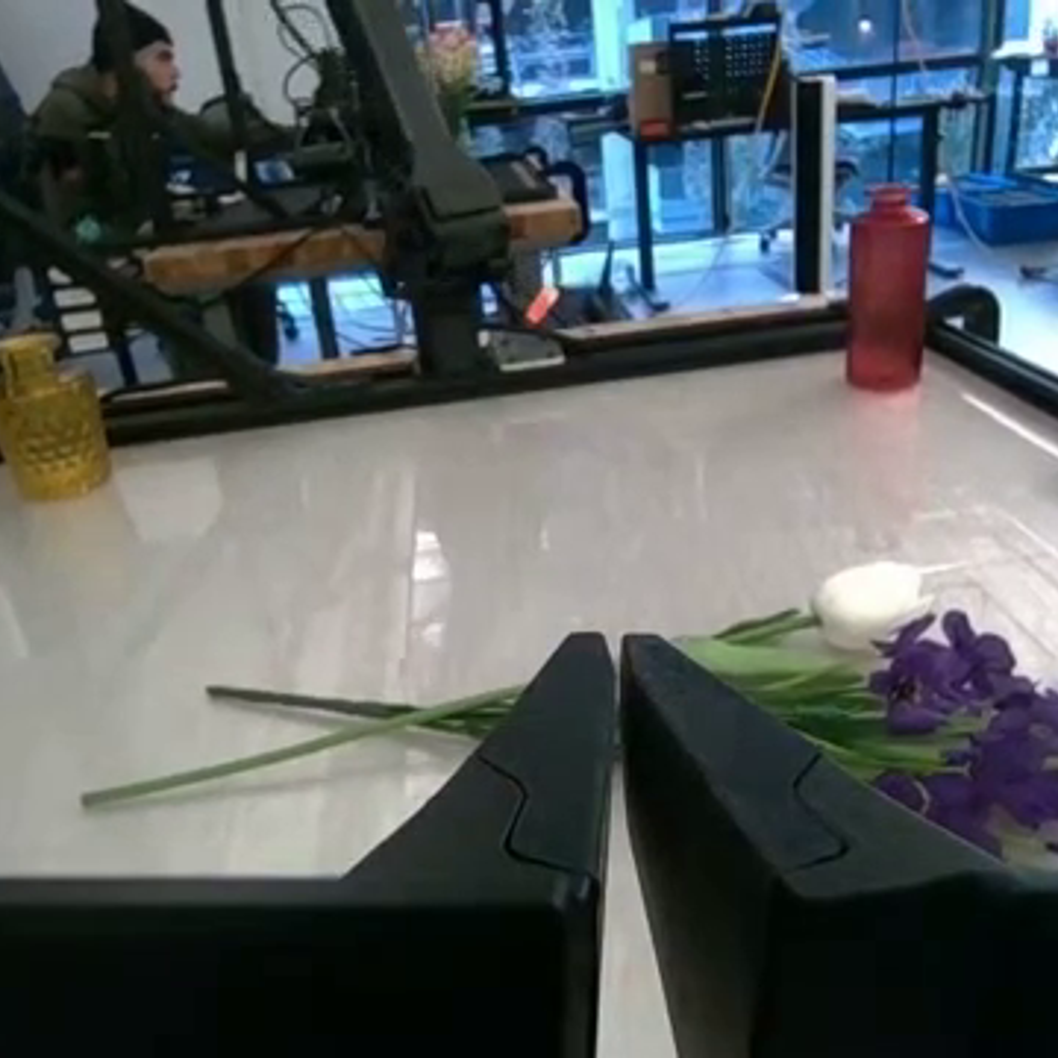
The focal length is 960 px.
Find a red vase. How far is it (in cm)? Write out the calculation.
Position in the image: (889, 248)
Opposite edges: (886, 389), (892, 187)
Span in pixels = sqrt((892 - 886)^2 + (389 - 187)^2) = 202 px
Physical span ≈ 13.2 cm
Depth = focal length * physical span / span in pixels = 960 * 13.2 / 202 = 62.7 cm
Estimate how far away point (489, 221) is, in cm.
69.1
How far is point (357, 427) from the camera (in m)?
0.715
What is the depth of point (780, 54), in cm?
370.8
